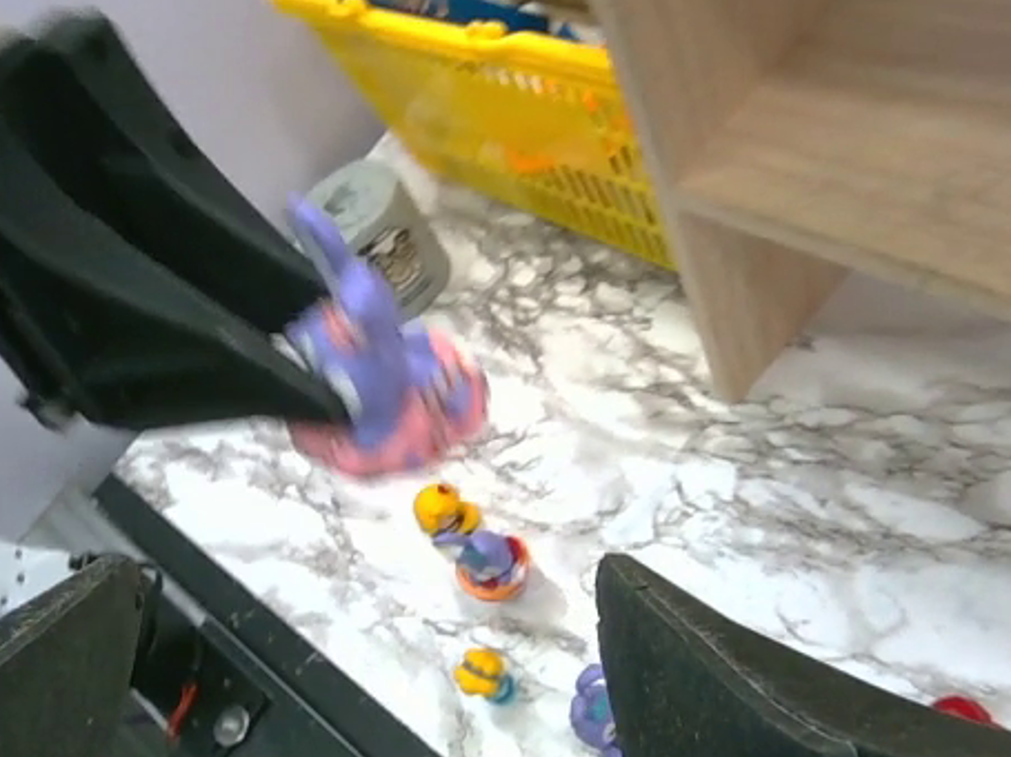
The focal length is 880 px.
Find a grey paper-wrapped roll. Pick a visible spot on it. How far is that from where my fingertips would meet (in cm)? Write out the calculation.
Where the fingertips would meet: at (363, 577), depth ≈ 14.9 cm
Grey paper-wrapped roll: at (376, 214), depth ≈ 72.0 cm
Ahead = object depth - fingertip depth = 72.0 - 14.9 = 57.1 cm
Right of the fingertips ≈ -1.3 cm
Down from the fingertips ≈ -22.4 cm
Distance = sqrt(ahead^2 + right^2 + down^2) = sqrt(57.1^2 + (-1.3)^2 + (-22.4)^2) = 61.4 cm
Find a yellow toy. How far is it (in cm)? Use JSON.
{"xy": [478, 678], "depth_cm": 55.1}
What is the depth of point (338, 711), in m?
0.641
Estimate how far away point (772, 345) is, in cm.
60.2
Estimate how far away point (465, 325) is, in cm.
77.0
